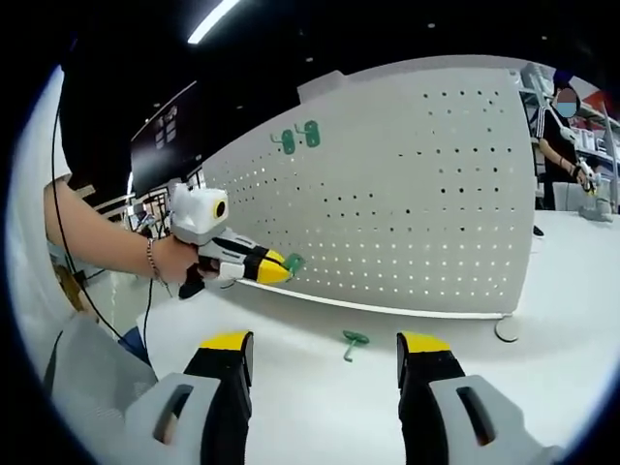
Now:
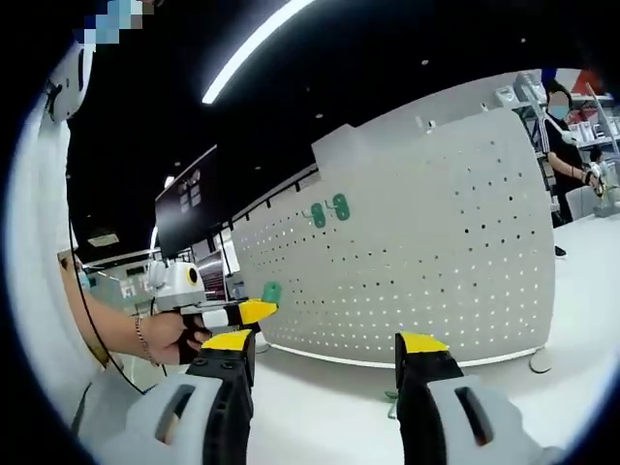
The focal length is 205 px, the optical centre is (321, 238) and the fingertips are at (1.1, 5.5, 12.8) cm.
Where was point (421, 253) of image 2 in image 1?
[392, 204]
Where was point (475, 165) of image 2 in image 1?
[461, 126]
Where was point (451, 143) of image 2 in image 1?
[439, 96]
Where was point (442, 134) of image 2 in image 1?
[429, 81]
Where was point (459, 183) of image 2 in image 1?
[441, 138]
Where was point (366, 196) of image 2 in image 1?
[341, 130]
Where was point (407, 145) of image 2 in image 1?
[391, 85]
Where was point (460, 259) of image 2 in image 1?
[433, 217]
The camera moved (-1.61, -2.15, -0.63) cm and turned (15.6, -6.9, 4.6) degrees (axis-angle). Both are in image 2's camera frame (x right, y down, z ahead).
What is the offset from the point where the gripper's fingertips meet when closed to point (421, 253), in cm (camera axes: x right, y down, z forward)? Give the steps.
Match in image 1: (392, 204)
Lens distortion: too large to triangulate
Depth ≈ 27.0 cm
Right of the camera ≈ 14.4 cm
Down from the camera ≈ 2.2 cm
Offset = (right, down, depth) - fingertips = (14.4, 2.2, 27.0) - (1.1, 5.5, 12.8) = (13.3, -3.3, 14.2) cm
Is that point where the fingertips would close? no
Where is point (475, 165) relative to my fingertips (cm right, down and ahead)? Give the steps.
Match in image 1: (461, 126)
Lens distortion: too large to triangulate
Depth ≈ 20.2 cm
Right of the camera ≈ 20.3 cm
Down from the camera ≈ -9.6 cm
Offset = (right, down, depth) - fingertips = (20.3, -9.6, 20.2) - (1.1, 5.5, 12.8) = (19.2, -15.1, 7.4) cm
Is that point where the fingertips would close? no
